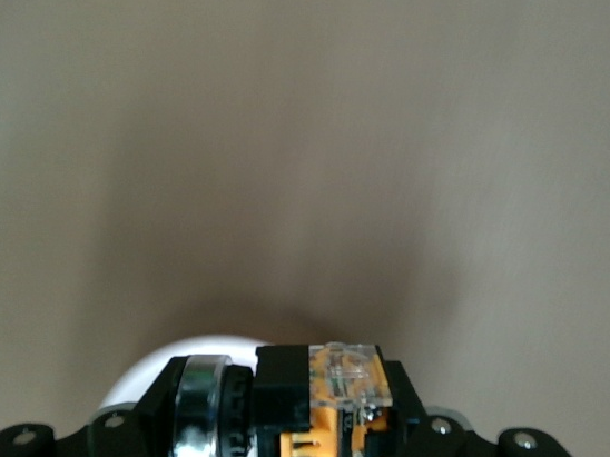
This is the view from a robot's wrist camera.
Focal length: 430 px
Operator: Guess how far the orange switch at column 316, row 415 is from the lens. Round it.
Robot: Approximately 12 centimeters.
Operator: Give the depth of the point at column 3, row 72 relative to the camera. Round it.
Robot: Roughly 30 centimeters from the viewpoint.
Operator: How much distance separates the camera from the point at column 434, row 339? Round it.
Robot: Roughly 23 centimeters from the viewpoint.
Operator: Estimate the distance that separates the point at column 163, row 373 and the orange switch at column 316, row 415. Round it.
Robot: They're about 5 centimeters apart.
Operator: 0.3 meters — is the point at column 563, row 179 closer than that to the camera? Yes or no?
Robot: Yes.
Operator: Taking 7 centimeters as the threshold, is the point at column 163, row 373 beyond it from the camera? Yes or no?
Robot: Yes.
